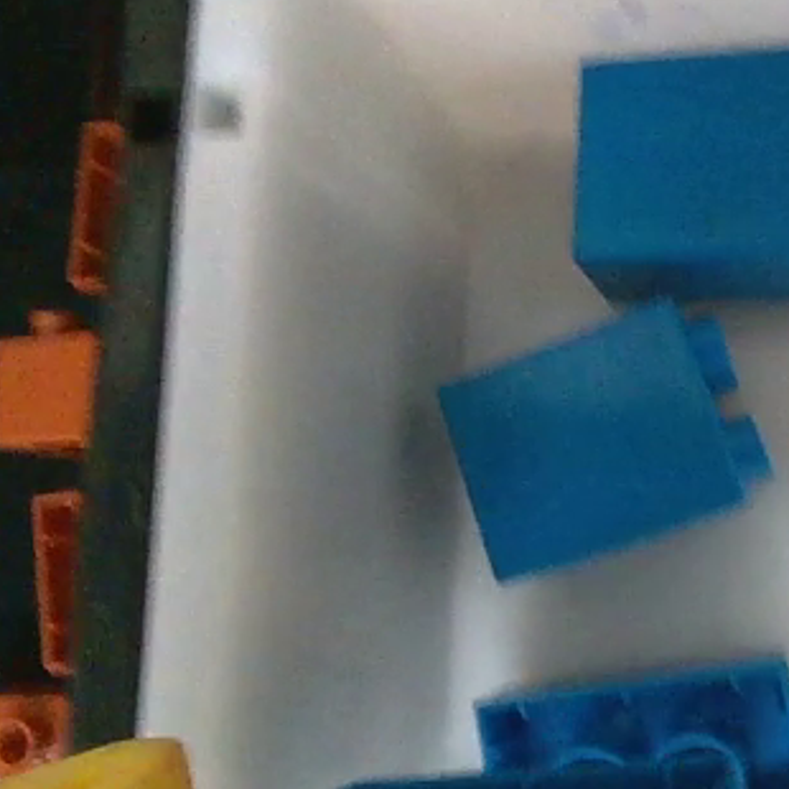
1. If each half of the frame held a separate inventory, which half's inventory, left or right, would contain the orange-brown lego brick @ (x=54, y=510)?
left
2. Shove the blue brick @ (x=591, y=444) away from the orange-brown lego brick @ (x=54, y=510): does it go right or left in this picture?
right
